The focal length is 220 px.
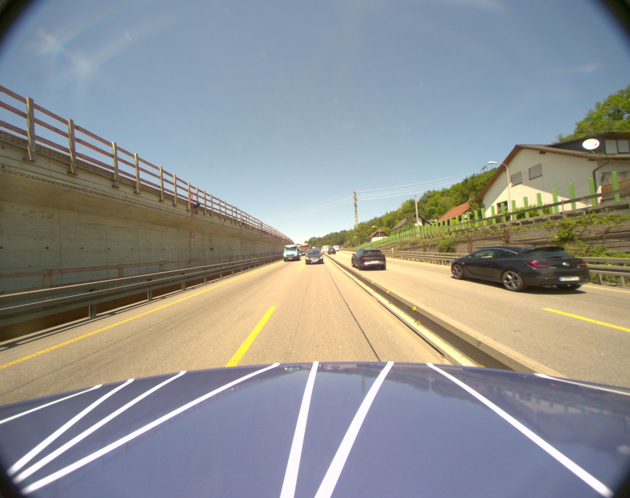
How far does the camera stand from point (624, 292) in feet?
15.6

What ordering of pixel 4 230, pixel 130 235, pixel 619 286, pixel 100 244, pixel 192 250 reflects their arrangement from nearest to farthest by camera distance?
pixel 619 286 → pixel 4 230 → pixel 100 244 → pixel 130 235 → pixel 192 250

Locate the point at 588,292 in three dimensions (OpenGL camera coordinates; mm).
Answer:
(6186, -936, -5033)

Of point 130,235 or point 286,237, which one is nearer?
point 130,235

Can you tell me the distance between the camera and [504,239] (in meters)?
12.5

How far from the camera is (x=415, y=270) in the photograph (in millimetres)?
14953

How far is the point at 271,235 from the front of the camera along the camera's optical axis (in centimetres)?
4033

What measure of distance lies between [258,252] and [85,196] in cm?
2756

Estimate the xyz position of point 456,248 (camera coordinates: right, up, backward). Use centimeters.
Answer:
(1058, 19, -1672)

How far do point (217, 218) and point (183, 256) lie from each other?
4.67 meters

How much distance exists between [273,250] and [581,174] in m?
43.9

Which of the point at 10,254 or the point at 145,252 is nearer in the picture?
the point at 10,254

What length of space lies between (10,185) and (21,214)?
1.32 m

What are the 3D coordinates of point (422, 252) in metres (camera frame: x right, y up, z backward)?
(10.47, -0.12, -21.74)

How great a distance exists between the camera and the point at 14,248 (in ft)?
22.4

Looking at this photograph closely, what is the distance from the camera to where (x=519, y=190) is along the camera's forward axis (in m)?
25.2

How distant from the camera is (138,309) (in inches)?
278

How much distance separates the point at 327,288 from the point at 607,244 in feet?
34.2

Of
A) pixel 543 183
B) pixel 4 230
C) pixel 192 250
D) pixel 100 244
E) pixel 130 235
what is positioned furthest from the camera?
pixel 543 183

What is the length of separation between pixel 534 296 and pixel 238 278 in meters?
14.1

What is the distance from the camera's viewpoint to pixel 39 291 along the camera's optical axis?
7.40 m

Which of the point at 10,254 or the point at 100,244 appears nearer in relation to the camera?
the point at 10,254

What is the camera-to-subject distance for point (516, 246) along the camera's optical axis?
38.6 feet
